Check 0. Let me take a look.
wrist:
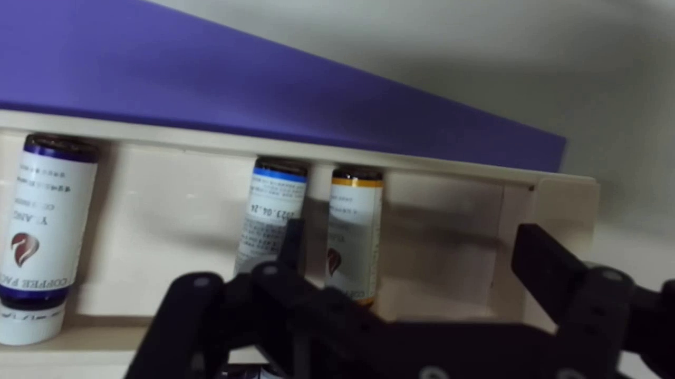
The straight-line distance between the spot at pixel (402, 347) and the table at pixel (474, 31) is 18.1 centimetres.
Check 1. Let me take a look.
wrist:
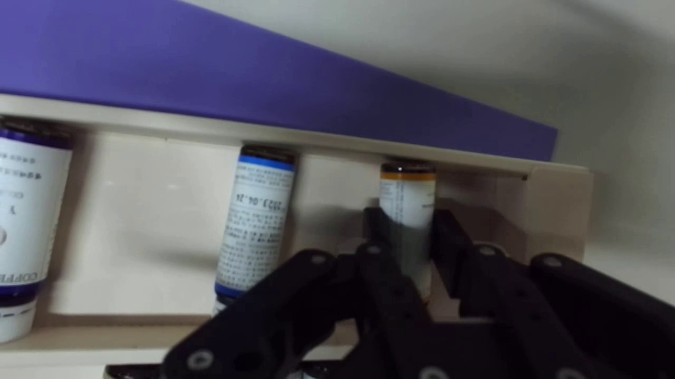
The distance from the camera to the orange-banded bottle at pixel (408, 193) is 16.1 centimetres.
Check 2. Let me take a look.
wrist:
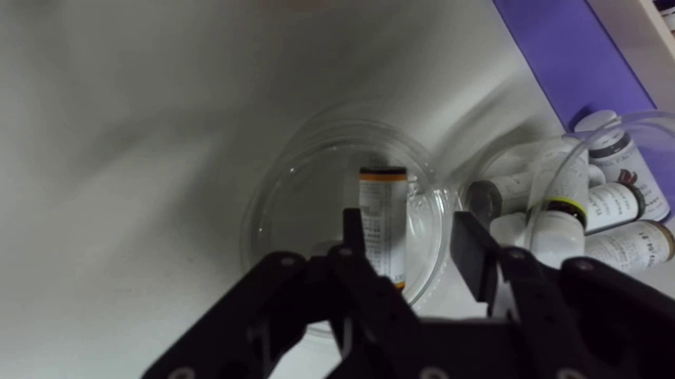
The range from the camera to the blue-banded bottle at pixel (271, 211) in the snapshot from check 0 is 15.9 centimetres.
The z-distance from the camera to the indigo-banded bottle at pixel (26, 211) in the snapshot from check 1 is 13.5 centimetres.
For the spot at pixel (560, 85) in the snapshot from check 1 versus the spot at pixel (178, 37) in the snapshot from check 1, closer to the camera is the spot at pixel (178, 37) in the snapshot from check 1.
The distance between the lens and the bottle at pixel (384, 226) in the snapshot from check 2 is 17.8 centimetres.
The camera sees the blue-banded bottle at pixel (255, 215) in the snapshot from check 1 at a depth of 15.2 centimetres.
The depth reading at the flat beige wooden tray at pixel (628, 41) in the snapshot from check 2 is 23.2 centimetres.
